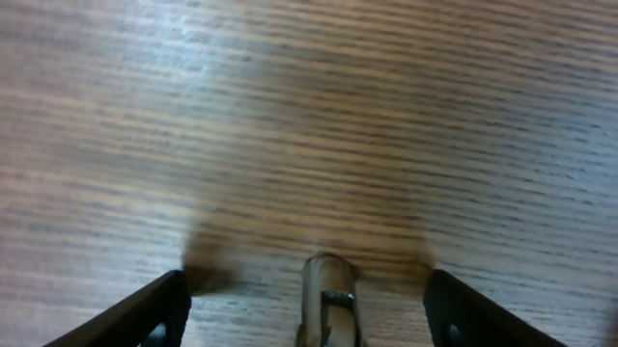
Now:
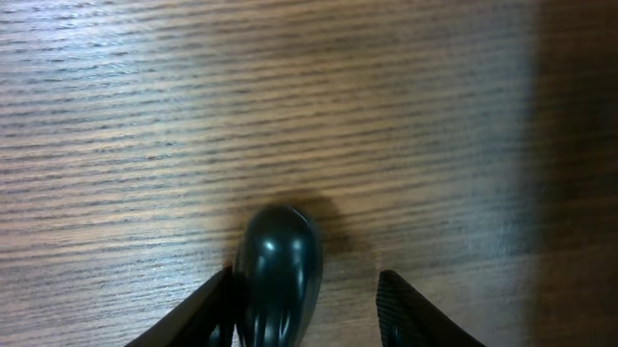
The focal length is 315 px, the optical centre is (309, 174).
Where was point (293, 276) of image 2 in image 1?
moved
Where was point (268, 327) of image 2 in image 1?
moved
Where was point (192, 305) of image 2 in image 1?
on the gripper
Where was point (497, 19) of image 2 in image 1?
out of view
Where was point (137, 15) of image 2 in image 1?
out of view
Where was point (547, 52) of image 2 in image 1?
out of view
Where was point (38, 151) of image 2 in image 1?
[582, 195]
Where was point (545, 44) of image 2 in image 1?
out of view
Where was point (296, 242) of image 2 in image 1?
moved
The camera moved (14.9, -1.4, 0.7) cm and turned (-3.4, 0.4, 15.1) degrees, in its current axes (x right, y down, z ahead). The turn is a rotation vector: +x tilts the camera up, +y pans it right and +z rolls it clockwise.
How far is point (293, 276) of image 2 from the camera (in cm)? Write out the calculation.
Match in image 1: it moved, so can't triangulate
Depth by eye ≈ 8.0 cm
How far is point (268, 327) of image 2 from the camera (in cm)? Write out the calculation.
Match in image 1: it moved, so can't triangulate
Depth by eye ≈ 8.3 cm
